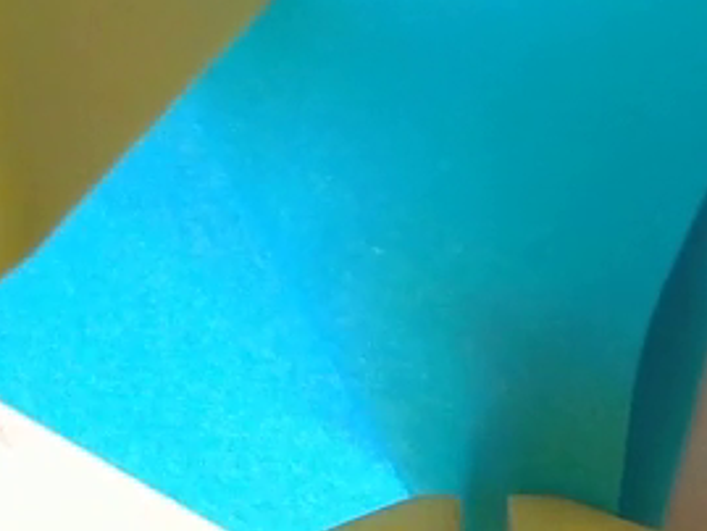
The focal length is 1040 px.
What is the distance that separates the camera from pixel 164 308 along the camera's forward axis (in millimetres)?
115

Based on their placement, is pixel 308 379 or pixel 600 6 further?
pixel 308 379

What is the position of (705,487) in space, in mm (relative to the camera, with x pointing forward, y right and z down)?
(85, 29, 18)

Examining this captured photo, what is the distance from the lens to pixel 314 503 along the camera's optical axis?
0.115 metres

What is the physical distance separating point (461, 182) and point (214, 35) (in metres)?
0.024

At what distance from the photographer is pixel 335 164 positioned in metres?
0.094

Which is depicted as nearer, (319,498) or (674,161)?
(674,161)

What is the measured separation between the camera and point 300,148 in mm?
95

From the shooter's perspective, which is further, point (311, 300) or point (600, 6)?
point (311, 300)

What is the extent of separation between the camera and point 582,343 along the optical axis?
0.283 ft

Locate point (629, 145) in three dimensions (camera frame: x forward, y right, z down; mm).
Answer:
(76, 21, -9)

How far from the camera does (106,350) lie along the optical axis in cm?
12.5

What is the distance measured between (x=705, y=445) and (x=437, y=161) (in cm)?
3.2

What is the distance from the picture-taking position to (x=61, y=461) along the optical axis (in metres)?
0.140

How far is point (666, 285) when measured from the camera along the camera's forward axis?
8.0 centimetres

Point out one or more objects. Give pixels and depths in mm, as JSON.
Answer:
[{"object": "paper", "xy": [508, 116], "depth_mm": 81}]

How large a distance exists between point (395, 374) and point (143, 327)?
3.3 centimetres
